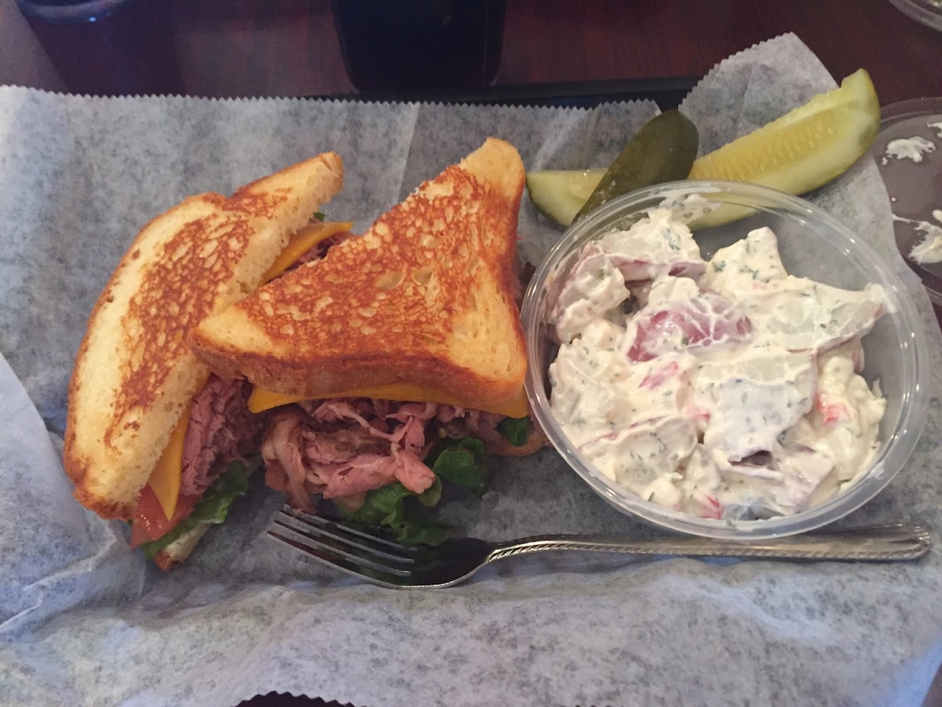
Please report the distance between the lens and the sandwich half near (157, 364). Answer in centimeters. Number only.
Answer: 24.5
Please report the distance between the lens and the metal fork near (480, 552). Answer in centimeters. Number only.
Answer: 24.8
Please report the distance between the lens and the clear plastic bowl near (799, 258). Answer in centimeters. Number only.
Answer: 26.1
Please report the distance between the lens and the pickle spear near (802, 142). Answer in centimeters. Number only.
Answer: 27.2
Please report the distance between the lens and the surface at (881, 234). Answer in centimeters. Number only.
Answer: 26.2
